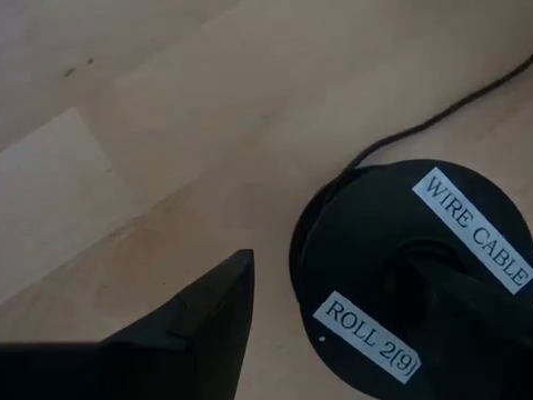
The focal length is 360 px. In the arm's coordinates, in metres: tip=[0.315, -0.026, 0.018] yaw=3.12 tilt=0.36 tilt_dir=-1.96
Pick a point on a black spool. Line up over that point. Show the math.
Black spool: pixel (412, 272)
Spot straight below the gripper: (325, 266)
Error right in the picture ~ 0.017 m
Error up in the picture ~ 0.001 m
Picture right, in the arm's axes = (cos(yaw), sin(yaw)) = (cos(3.12), sin(3.12)) = (-1.000, 0.022)
Picture up, in the arm's axes = (-sin(yaw), cos(yaw)) = (-0.022, -1.000)
Move = error right * picture right + error up * picture up = 0.017 * (-1.000, 0.022) + 0.001 * (-0.022, -1.000) = (-0.017, -0.001) m
New position = tip + move = (0.315, -0.026) + (-0.017, -0.001) = (0.298, -0.027) m
Distance to move = sqrt((-0.017)**2 + (-0.001)**2) = 0.017 m
Lined up before the move (within 0.02 m)? 0.017 < 0.02, so yes
